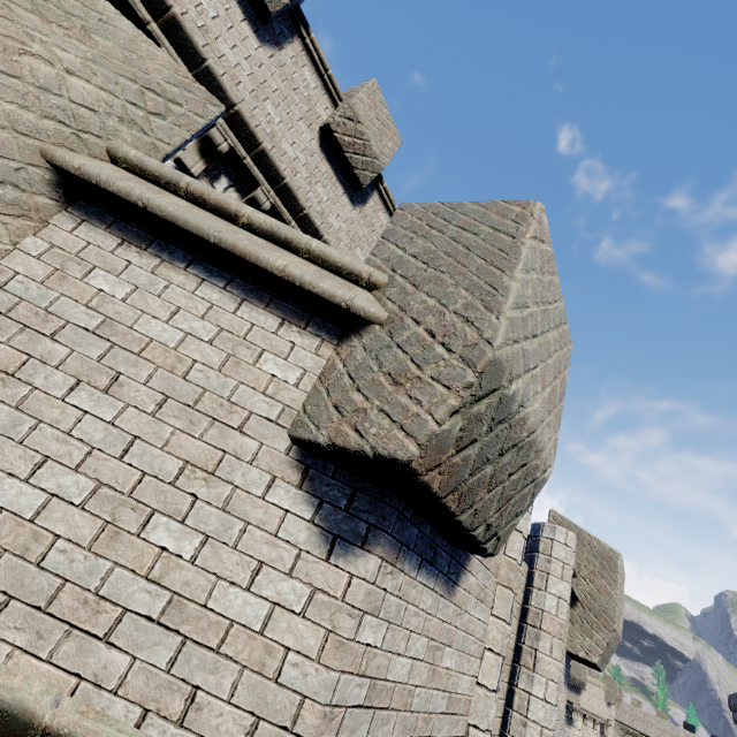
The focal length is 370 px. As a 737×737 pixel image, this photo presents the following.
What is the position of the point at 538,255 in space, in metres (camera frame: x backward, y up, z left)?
(-2.12, 0.65, -0.97)

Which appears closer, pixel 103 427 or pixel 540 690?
pixel 103 427

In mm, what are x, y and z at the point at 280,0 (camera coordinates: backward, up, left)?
(-5879, 5870, 1405)

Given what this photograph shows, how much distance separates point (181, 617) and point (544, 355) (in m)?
2.29

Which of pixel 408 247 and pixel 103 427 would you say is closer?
pixel 103 427

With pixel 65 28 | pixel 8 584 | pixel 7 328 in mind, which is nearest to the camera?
pixel 8 584

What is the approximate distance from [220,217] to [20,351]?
53.0 inches

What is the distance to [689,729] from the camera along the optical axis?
170ft

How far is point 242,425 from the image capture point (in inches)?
76.7

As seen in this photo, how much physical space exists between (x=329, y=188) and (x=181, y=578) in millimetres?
7297

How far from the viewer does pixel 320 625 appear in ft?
5.42

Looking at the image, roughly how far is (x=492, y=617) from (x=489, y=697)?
0.52 m

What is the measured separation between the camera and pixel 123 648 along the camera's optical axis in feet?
4.85

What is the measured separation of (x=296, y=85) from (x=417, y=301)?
6692mm

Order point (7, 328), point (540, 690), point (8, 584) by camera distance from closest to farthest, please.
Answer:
1. point (8, 584)
2. point (7, 328)
3. point (540, 690)

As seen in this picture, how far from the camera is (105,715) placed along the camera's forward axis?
1.38 m

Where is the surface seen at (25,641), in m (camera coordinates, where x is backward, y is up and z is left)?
(-1.42, -1.06, 1.32)

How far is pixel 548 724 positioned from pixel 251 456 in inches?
221

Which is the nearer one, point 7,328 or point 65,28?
point 7,328

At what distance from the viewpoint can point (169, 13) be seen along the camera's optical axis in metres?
4.90

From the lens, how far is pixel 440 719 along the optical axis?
2389 mm

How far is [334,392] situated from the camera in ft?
6.55

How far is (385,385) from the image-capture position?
1.83 m
